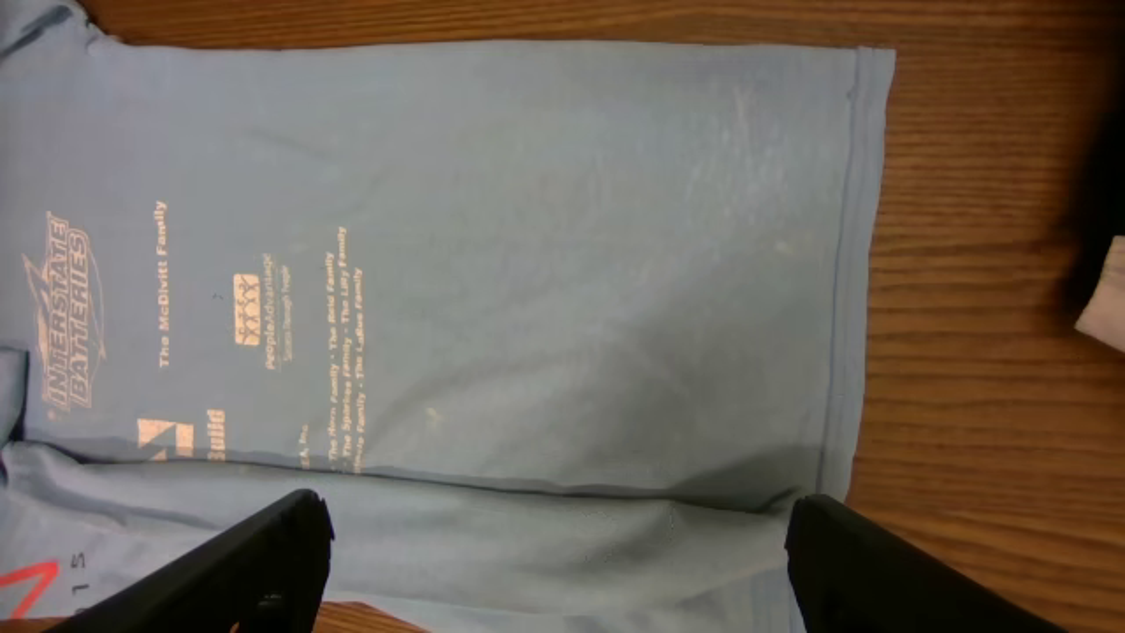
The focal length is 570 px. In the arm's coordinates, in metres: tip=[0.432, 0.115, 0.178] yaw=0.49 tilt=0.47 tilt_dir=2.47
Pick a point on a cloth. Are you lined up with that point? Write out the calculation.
Cloth: at (443, 282)
Spot straight below the gripper: (636, 387)
Error right in the image: about -0.101 m
Error up in the image: about 0.051 m
Image right, in the arm's axes = (cos(yaw), sin(yaw)) = (cos(0.49), sin(0.49)) = (0.882, 0.471)
Image up, in the arm's axes = (-sin(yaw), cos(yaw)) = (-0.471, 0.882)
Move = error right * image right + error up * image up = -0.101 * (0.882, 0.471) + 0.051 * (-0.471, 0.882) = (-0.113, -0.003) m
Goal = tip + move = (0.432, 0.115) + (-0.113, -0.003) = (0.319, 0.112) m
Distance to move = sqrt((-0.113)^2 + (-0.003)^2) = 0.113 m
Lined up (within 0.02 m)? 0.113 >= 0.02, so no
